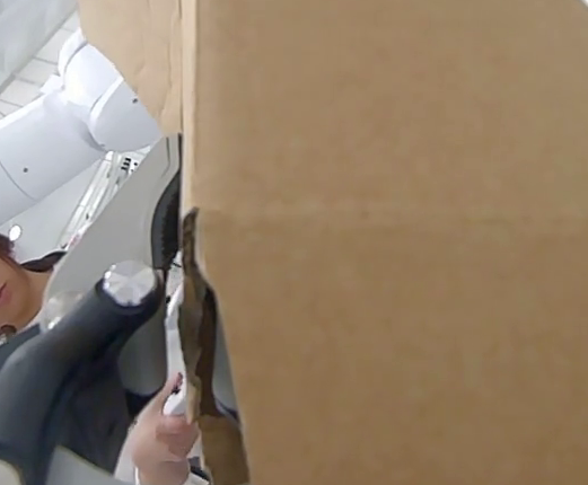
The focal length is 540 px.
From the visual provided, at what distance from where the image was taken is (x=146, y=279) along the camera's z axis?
0.08 m

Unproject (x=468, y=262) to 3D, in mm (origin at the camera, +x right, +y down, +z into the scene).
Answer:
(21, 2, 71)

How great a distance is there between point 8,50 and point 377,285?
6407 mm

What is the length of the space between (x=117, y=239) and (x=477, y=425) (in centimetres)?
6.0

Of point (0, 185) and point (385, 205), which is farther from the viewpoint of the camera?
point (0, 185)

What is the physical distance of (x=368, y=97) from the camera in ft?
0.28

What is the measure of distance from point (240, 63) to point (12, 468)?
64 mm

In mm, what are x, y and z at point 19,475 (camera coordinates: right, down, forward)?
(-31, 26, 62)

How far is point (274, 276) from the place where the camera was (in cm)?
6.5

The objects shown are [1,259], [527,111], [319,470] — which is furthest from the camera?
[1,259]

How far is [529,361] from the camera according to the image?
6.9cm

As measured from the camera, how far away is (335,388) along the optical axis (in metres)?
0.06

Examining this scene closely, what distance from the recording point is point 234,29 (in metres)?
0.09

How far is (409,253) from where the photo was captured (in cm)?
6.9

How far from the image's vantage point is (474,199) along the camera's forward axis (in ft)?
0.24

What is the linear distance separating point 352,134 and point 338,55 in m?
0.02

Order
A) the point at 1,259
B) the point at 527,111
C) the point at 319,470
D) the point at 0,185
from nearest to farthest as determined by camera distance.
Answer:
the point at 319,470 → the point at 527,111 → the point at 0,185 → the point at 1,259

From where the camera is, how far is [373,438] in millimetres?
63

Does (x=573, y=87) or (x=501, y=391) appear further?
(x=573, y=87)

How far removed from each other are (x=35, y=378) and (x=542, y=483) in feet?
0.20

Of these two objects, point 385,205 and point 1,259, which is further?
point 1,259

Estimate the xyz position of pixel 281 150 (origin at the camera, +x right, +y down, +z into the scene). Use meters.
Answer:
(-0.002, -0.013, 0.074)
